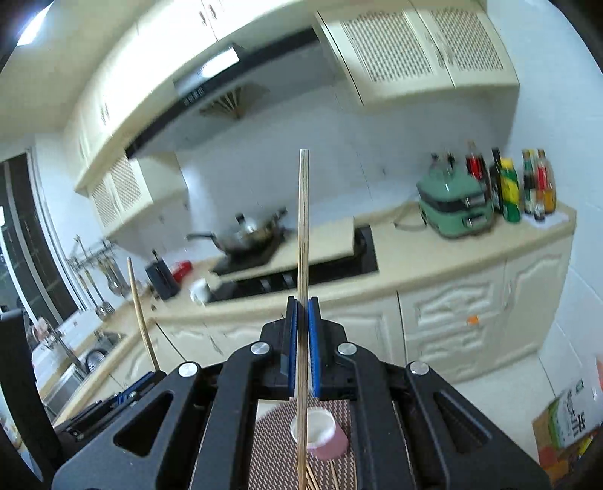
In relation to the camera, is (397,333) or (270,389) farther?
(397,333)

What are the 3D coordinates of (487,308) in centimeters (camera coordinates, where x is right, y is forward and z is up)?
(66.6, 60.8, -22.2)

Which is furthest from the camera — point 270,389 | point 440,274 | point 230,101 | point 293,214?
point 293,214

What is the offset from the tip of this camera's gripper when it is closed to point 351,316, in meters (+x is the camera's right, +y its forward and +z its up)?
(0.165, 0.604, -0.196)

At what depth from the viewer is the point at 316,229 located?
3.574 ft

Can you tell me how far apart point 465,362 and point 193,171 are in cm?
174.7

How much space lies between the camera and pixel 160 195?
1.082m

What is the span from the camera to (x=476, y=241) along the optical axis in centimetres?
62.6

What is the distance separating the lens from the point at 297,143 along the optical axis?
1.070 meters

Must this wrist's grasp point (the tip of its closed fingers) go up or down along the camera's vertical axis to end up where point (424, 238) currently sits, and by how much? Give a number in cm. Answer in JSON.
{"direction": "up", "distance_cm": 6.6}

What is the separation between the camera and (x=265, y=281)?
882 millimetres

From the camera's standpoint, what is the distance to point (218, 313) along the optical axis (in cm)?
85.9

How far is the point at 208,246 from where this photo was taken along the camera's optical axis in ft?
4.762

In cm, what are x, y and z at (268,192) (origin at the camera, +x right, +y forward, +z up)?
(-17.6, 121.4, 28.3)

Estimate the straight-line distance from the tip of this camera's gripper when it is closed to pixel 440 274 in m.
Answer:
0.624

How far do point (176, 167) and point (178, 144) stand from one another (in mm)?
287

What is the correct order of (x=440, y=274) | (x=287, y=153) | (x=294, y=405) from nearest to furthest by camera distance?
(x=294, y=405)
(x=440, y=274)
(x=287, y=153)

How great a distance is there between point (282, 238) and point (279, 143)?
482 mm

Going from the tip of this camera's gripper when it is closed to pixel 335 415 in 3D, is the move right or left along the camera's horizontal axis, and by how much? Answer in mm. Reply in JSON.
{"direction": "right", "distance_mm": 75}

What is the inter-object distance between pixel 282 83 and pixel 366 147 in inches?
19.20

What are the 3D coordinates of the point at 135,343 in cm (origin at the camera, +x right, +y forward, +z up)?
(-84.2, 88.6, -49.6)

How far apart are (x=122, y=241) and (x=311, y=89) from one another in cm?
166.5

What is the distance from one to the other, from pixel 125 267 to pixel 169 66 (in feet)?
4.746

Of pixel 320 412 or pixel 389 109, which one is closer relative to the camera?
pixel 320 412

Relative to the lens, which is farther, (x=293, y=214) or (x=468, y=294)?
(x=293, y=214)

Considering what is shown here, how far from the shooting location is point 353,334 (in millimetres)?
769

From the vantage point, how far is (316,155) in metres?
1.080
